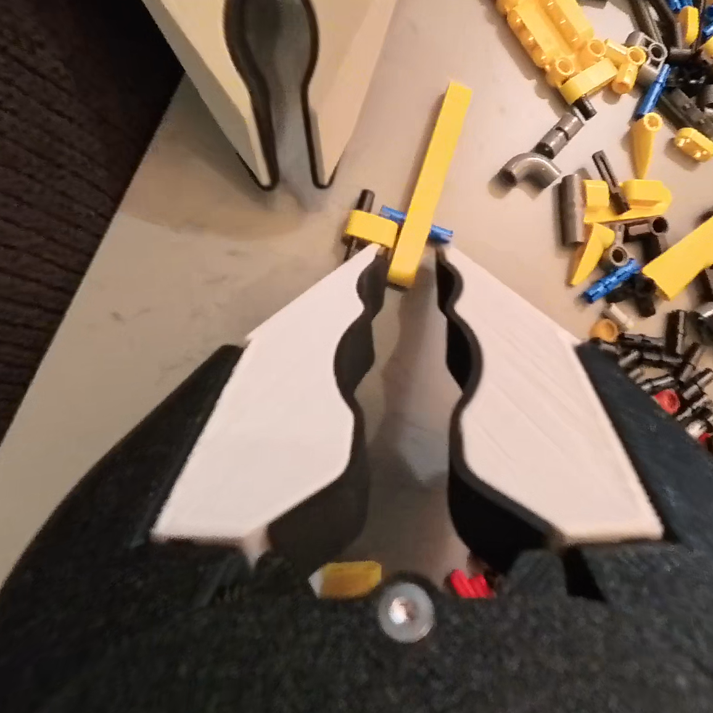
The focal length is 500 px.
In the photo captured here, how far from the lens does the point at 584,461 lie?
0.072 m

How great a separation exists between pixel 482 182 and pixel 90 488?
0.451 feet

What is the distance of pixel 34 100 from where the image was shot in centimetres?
12.1

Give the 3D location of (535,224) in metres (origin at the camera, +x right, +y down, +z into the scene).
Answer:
(0.062, -0.046, 0.160)

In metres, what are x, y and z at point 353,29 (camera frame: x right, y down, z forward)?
(0.000, -0.076, 0.107)

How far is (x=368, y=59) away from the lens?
114 millimetres

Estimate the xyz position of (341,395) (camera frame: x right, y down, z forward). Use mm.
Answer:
(-2, 6, 87)

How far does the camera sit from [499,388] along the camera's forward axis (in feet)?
0.277

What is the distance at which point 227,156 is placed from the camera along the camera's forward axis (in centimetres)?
15.1

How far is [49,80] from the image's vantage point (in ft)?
0.401

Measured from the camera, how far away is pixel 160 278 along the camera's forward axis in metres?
0.147

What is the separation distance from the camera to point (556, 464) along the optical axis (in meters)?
0.072

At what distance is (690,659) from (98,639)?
6.1 centimetres

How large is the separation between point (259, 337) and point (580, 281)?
0.366ft

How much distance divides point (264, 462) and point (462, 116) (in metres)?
0.130

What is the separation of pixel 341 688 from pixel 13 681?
0.111 ft

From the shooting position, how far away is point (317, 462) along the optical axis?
76 mm
